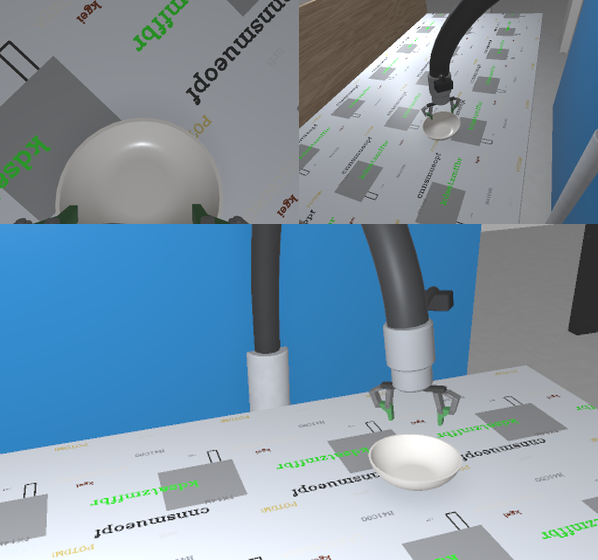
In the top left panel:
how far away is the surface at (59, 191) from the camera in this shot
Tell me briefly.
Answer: The scene depth at the surface at (59, 191) is 19.4cm.
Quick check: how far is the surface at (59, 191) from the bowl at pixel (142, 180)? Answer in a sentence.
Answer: From the surface at (59, 191) to the bowl at pixel (142, 180) it is 7.2cm.
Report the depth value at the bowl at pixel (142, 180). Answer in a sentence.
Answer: The distance from the camera to the bowl at pixel (142, 180) is 23.0cm.
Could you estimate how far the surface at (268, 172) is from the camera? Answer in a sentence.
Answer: The distance between the lens and the surface at (268, 172) is 24.1cm.
